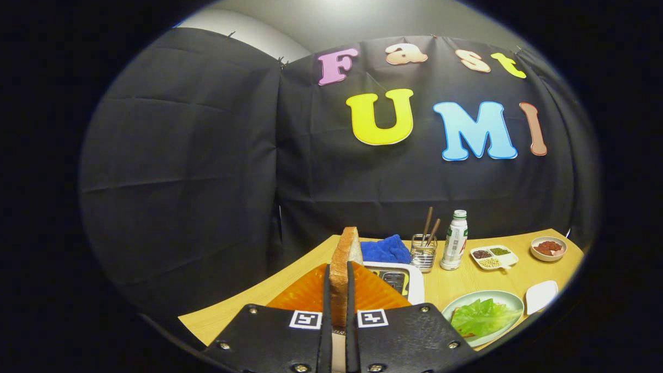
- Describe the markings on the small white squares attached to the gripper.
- Black-and-white, blocky tag patterns
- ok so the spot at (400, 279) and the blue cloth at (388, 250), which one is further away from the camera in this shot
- My answer is the blue cloth.
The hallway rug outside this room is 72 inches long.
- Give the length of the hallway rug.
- 72 inches
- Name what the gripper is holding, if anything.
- A slice of bread
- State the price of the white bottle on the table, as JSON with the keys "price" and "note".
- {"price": null, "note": "The photo doesn't show what the bottle cost, so I can't tell."}
